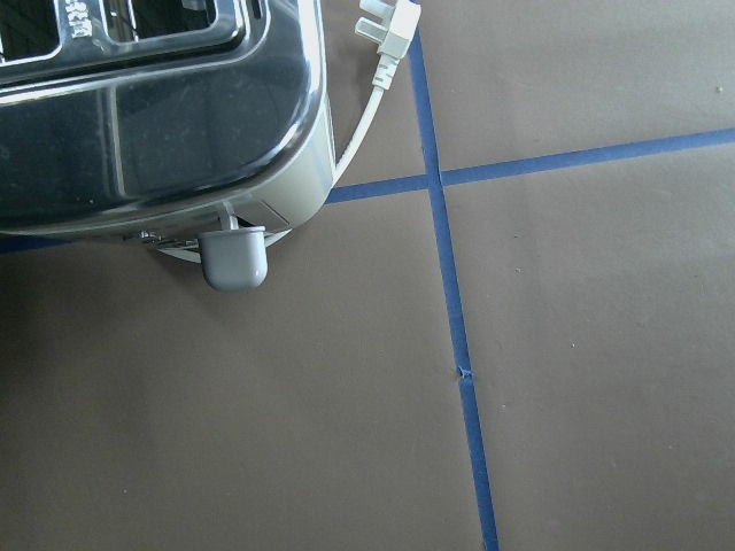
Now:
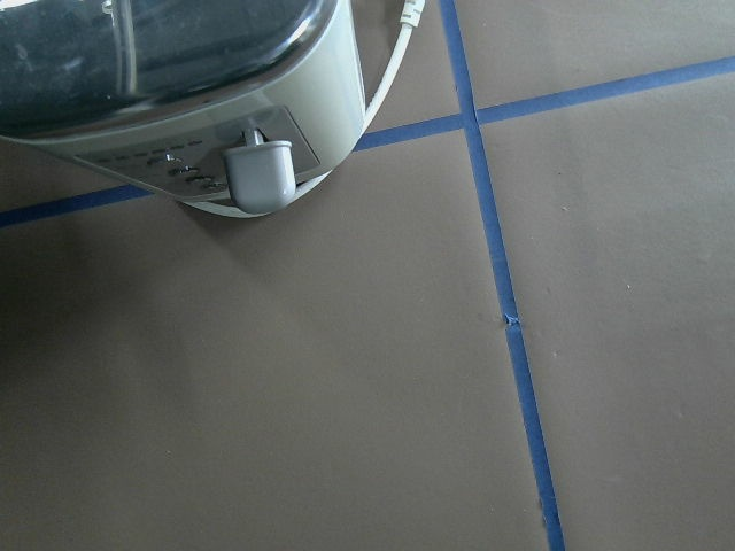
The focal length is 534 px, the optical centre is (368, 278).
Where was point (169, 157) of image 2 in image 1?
[143, 235]
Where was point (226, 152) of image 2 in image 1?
[202, 234]
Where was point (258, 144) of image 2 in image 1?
[233, 228]
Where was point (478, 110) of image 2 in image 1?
[442, 172]
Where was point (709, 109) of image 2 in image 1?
[653, 184]
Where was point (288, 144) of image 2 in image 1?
[262, 228]
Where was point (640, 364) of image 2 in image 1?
[580, 417]
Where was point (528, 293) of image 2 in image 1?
[482, 348]
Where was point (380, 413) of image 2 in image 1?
[337, 458]
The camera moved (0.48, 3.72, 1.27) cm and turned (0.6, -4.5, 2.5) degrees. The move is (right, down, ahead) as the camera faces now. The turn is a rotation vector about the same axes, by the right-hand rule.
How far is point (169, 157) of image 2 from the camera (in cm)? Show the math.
In image 1: (143, 235)
Lens distortion: small
Without the rotation = (143, 235) rotated by (-0.6, 4.5, -2.5) degrees = (190, 250)
Shift in y = 250 - 157 = 93 px
Pixels from centre = 250 - 278 = -28 px
Depth = (focal length × move down - pixels from centre × move ahead) / shift = (534 × 3.72 - (-28) × 1.27) / 93 = (1986.48 - (-35.56)) / 93 = 2022.04 / 93 = 21.7 cm
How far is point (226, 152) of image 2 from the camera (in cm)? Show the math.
In image 1: (202, 234)
Lens distortion: small
Without the rotation = (202, 234) rotated by (-0.6, 4.5, -2.5) degrees = (245, 247)
Shift in y = 247 - 152 = 95 px
Pixels from centre = 247 - 278 = -31 px
Depth = (focal length × move down - pixels from centre × move ahead) / shift = (534 × 3.72 - (-31) × 1.27) / 95 = (1986.48 - (-39.37)) / 95 = 2025.85 / 95 = 21.3 cm
